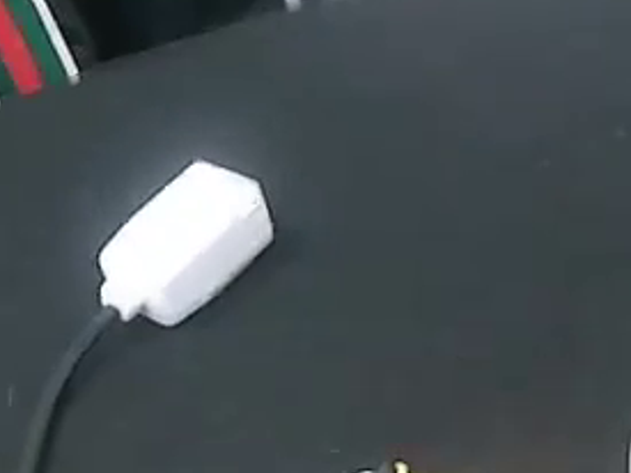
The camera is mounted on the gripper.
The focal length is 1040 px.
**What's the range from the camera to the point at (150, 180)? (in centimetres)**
38.3 centimetres

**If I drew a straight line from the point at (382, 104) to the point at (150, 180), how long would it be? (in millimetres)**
91 millimetres

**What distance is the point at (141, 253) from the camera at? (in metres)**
0.319 metres

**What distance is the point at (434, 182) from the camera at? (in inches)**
14.2 inches

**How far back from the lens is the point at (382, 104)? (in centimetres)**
40.2 centimetres

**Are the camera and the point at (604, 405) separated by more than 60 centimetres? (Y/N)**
N

